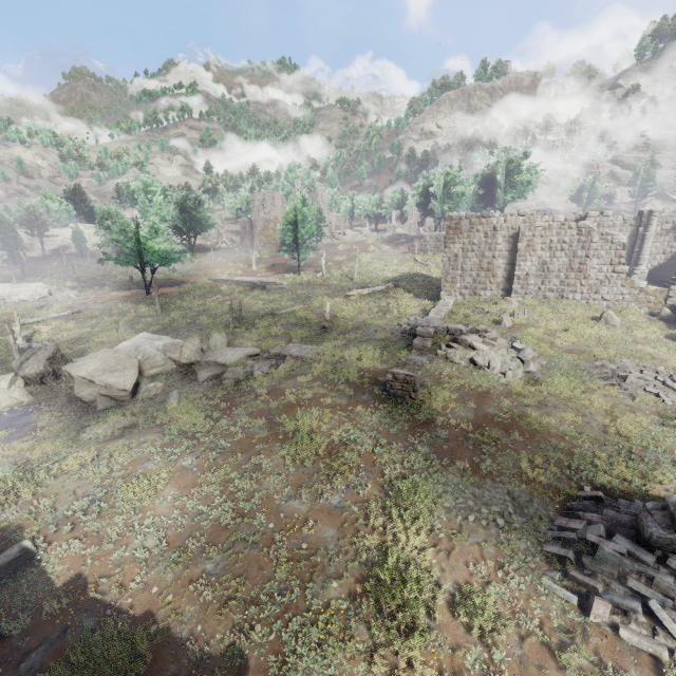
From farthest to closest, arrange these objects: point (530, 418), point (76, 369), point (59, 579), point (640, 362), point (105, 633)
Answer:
point (76, 369)
point (640, 362)
point (530, 418)
point (59, 579)
point (105, 633)

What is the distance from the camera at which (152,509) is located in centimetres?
948

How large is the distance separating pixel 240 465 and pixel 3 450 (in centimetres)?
1025

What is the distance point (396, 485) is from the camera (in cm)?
1013

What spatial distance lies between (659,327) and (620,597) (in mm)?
19341

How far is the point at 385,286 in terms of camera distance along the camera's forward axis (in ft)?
105

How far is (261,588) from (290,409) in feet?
20.7

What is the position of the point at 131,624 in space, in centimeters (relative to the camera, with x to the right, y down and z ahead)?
(-438, 608, 716)

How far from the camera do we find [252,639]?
678cm

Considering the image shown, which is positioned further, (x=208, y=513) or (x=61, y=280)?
(x=61, y=280)

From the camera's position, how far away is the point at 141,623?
717 centimetres

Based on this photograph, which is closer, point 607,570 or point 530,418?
point 607,570

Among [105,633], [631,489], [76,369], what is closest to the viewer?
[105,633]

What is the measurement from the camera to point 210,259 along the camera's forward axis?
67312 millimetres

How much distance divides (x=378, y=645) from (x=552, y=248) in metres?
24.9

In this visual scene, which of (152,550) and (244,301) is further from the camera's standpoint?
(244,301)

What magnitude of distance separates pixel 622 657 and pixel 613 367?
41.5ft

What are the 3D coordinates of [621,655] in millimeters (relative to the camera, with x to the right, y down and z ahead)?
(5395, 6038, 6430)

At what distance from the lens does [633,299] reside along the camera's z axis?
72.9 ft

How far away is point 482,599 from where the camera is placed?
7.45 meters

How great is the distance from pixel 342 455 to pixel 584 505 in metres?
6.96

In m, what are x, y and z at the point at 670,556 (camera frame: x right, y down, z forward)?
(7.23, 4.74, 7.35)

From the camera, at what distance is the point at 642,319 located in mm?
20906
